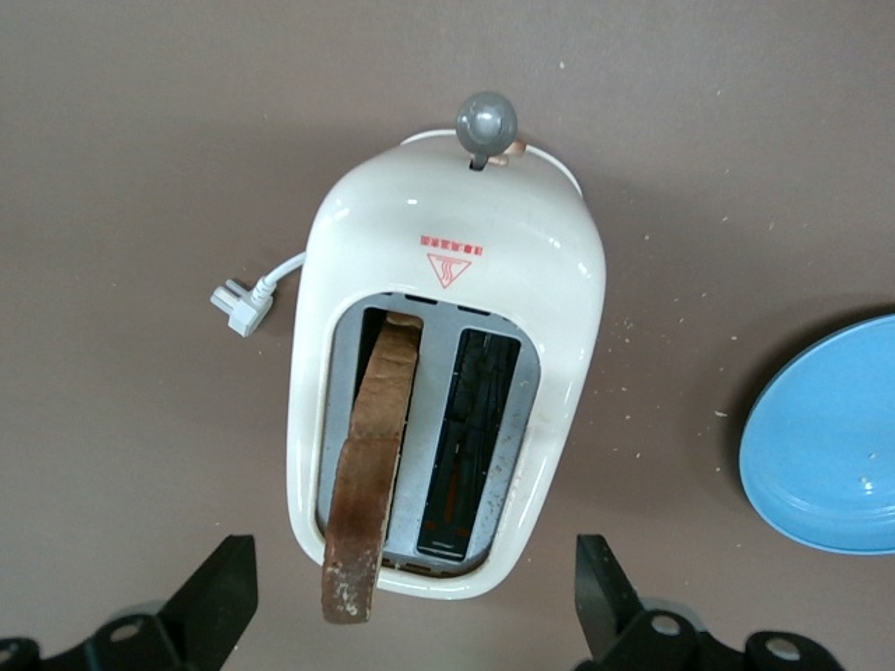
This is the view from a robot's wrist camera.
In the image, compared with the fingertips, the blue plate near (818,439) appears higher.
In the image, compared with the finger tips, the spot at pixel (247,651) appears lower.
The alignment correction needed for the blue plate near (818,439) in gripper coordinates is 279 millimetres right and 30 millimetres down.
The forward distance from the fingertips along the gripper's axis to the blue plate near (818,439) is 229 millimetres.
